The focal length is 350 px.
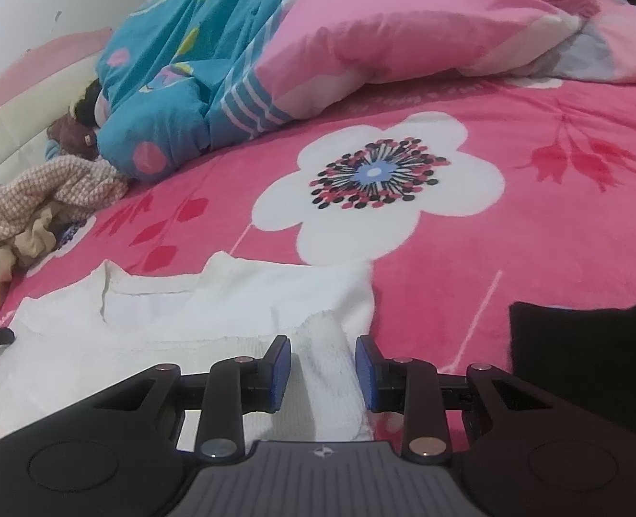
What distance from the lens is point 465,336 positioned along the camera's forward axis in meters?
0.170

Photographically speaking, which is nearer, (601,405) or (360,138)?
(601,405)

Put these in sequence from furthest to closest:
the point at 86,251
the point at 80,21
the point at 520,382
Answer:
the point at 80,21
the point at 86,251
the point at 520,382

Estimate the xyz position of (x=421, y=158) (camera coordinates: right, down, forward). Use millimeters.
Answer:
(99, -96, 324)

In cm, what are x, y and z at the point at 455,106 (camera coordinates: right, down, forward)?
(16.4, -18.3, 37.9)

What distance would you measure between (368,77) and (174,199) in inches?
12.35

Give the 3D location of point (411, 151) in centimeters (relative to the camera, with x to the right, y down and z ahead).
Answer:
(9.5, -10.8, 34.1)

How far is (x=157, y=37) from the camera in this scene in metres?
0.603

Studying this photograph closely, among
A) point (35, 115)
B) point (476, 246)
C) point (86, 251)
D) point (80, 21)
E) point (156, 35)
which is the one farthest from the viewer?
point (80, 21)

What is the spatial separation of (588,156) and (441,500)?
0.330 metres

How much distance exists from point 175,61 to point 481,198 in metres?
0.614

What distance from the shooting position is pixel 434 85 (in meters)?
0.442

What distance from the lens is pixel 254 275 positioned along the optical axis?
0.226 m

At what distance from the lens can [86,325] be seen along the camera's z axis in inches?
9.98

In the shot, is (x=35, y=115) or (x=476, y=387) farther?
(x=35, y=115)

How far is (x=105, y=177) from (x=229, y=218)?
401mm

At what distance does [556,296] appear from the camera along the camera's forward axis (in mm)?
168

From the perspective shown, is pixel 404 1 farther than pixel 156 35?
No

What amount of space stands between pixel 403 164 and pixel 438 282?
0.162m

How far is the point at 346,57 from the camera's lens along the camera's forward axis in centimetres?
39.5

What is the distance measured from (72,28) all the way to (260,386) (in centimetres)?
182.5

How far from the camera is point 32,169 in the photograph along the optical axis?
49.6 centimetres

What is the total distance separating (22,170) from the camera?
2.958ft
